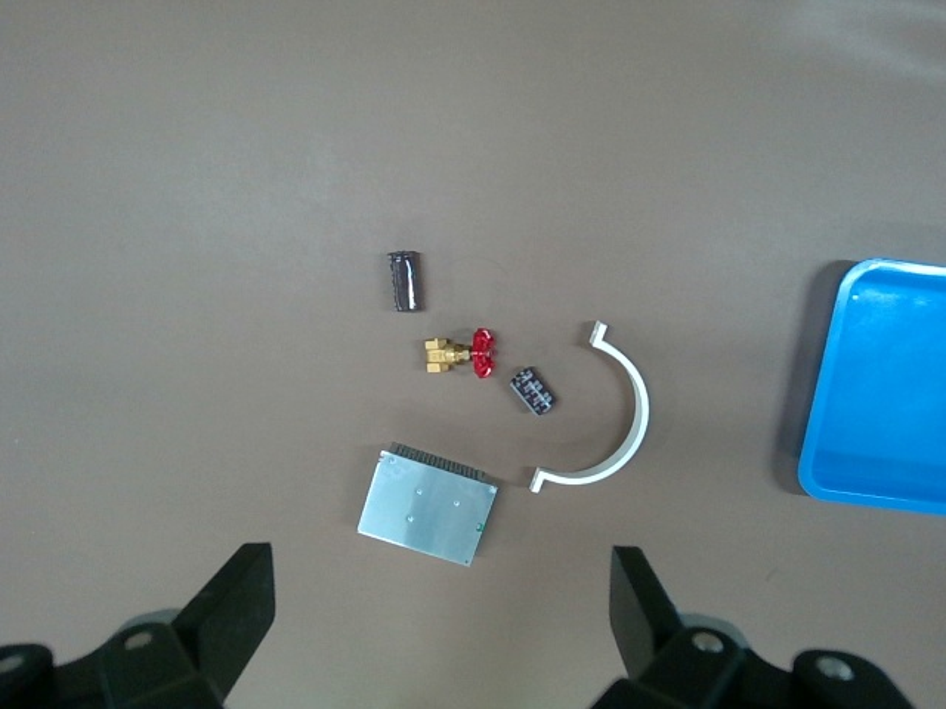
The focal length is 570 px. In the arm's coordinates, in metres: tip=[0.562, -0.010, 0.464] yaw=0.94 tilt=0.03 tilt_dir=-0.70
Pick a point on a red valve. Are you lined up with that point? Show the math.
Red valve: pixel (481, 353)
Where the gripper would land: (469, 366)
Offset right in the image ≈ 0.013 m
Offset up in the image ≈ 0.018 m
Image right, in the arm's axes = (cos(yaw), sin(yaw)) = (cos(0.94), sin(0.94)) = (0.590, 0.808)
Image up, in the arm's axes = (-sin(yaw), cos(yaw)) = (-0.808, 0.590)
Move = offset right × image right + offset up × image up = 0.013 × (0.590, 0.808) + 0.018 × (-0.808, 0.590) = (-0.007, 0.021) m
Target = tip + move = (0.562, -0.010) + (-0.007, 0.021) = (0.555, 0.011) m
Distance to move = √((-0.007)² + 0.021²) = 0.022 m
Lined up (within 0.02 m)? 0.022 ≥ 0.02, so no
